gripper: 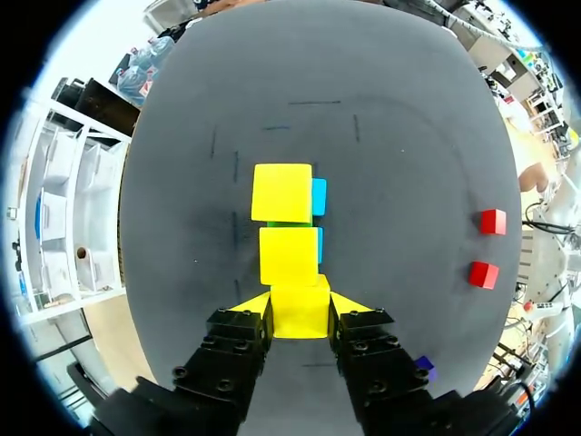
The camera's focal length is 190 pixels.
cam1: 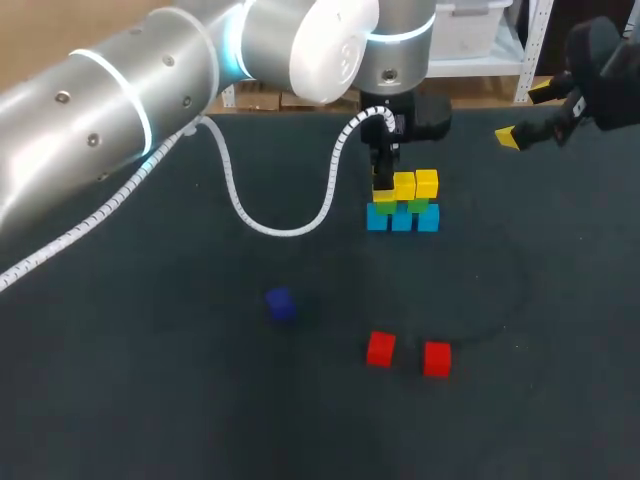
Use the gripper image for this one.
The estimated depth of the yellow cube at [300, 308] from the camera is 3.7 inches.
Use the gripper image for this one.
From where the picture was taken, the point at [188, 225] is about 7.6 inches away.
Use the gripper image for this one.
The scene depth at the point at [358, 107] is 7.2 inches.
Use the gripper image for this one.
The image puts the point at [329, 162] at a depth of 7.2 inches.
